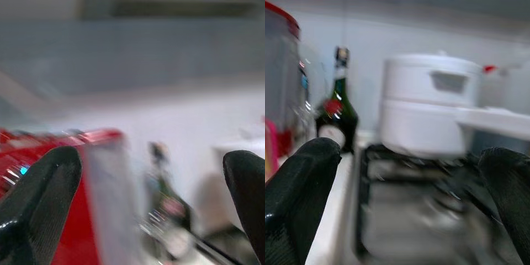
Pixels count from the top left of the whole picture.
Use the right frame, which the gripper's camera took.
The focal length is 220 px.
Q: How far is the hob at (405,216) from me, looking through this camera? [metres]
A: It's roughly 0.276 metres from the lens.
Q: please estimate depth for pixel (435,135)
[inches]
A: Pixel (435,135) sits about 14.7 inches away.
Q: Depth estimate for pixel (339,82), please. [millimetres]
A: 511 millimetres, roughly.
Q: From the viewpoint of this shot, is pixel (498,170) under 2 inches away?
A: no
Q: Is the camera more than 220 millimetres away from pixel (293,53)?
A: yes
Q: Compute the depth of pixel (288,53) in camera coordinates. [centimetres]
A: That's 43.1 centimetres.
